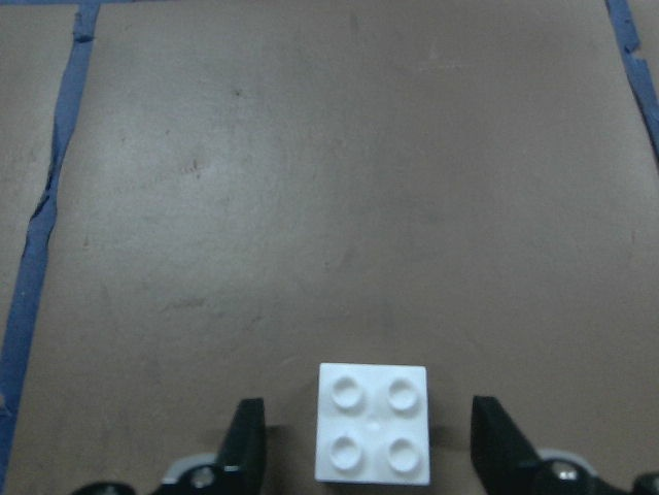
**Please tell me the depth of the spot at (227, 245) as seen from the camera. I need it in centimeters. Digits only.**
17.7

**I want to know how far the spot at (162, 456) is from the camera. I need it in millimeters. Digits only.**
152

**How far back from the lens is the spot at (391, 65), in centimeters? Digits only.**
20.6

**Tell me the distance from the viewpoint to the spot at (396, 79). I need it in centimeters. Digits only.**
20.3

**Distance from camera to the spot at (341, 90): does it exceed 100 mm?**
Yes

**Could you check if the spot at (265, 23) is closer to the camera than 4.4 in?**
No

